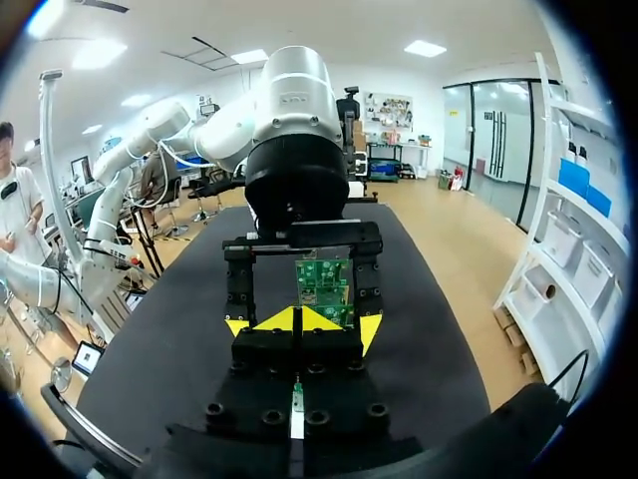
Estimate the distance from the camera to the spot at column 213, row 135. Use cm. Roughly is fine. Leave out the unit.
26
Can you tell how far the spot at column 291, row 303 is from the camera in cm? Roughly is fine. Leave out the unit.
39
Measure the straight-line distance from the spot at column 213, row 135 to the spot at column 175, row 213. Use cm. Roughly is fine. Leave out the unit.
355
Along the viewing direction, how far away is the spot at column 419, row 314 in cm? Roughly is fine. Leave out the unit.
33
Estimate how far from the lens the spot at column 340, row 283 is. Use cm. Roughly is fine. Leave out the unit.
27
quick q: the spot at column 240, row 93 farther from cam than the spot at column 474, row 200? (Y/N)
Y
Report the depth value at the spot at column 175, row 213. Use cm. Roughly is fine. Leave out the unit.
311
